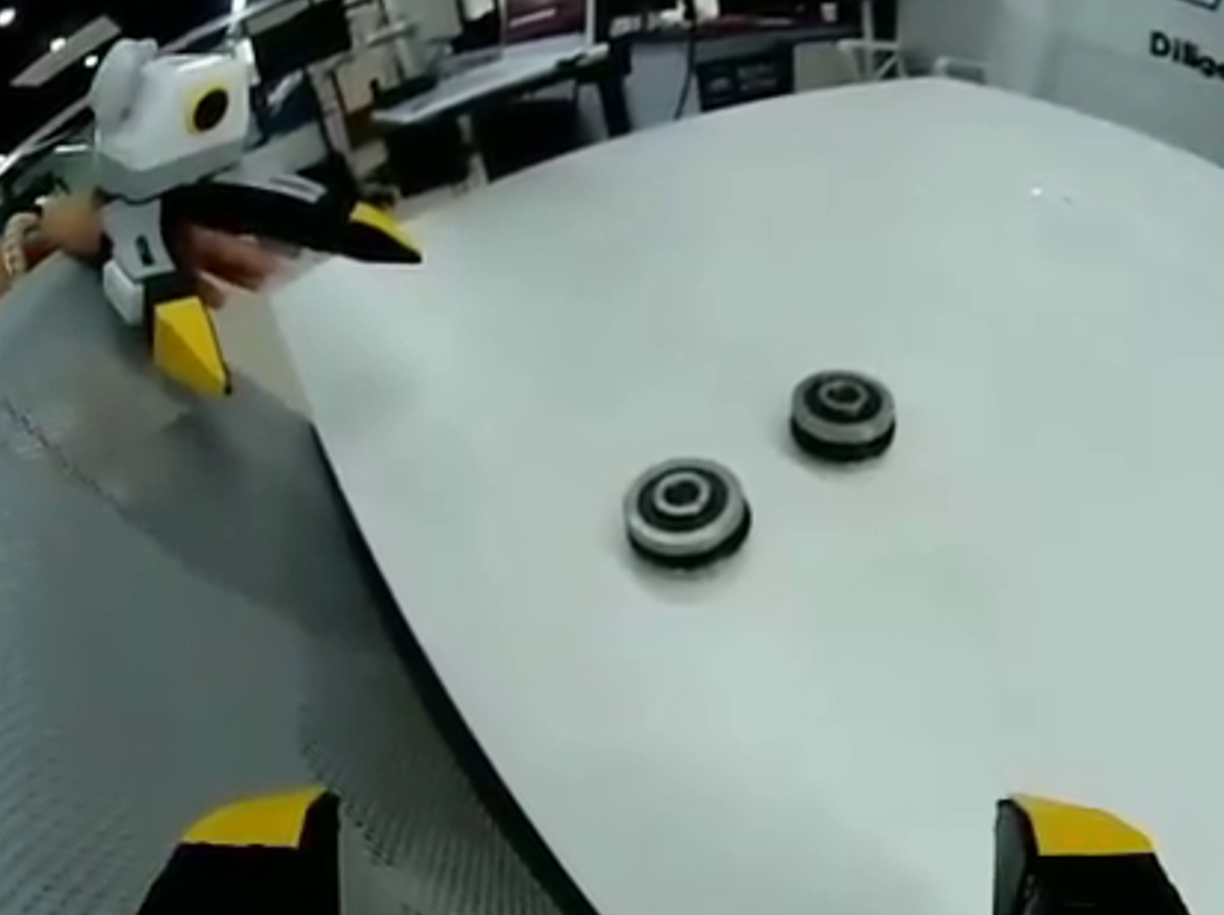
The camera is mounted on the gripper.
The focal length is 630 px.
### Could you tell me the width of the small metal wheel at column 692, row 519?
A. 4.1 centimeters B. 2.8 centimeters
A. 4.1 centimeters

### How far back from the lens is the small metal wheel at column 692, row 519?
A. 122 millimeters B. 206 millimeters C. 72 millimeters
B. 206 millimeters

